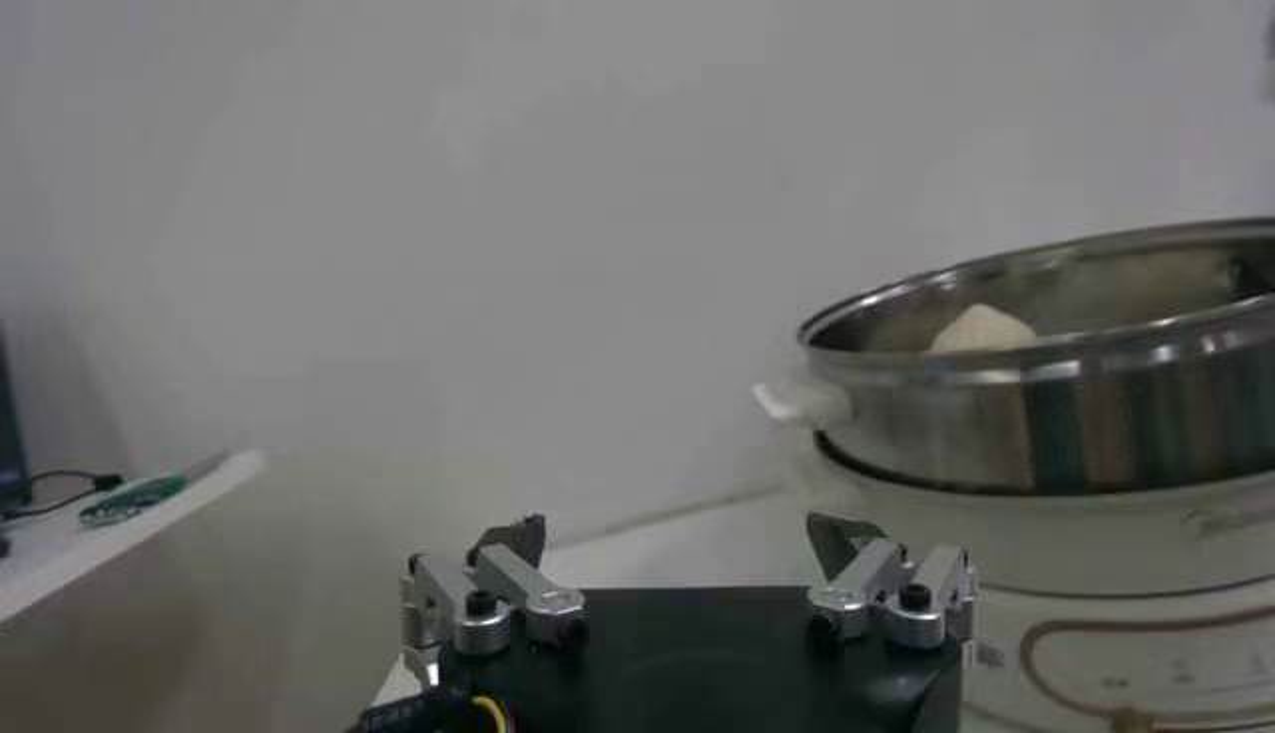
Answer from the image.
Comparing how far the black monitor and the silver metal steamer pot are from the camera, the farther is the black monitor.
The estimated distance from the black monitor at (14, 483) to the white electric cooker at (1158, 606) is 91.6 cm.
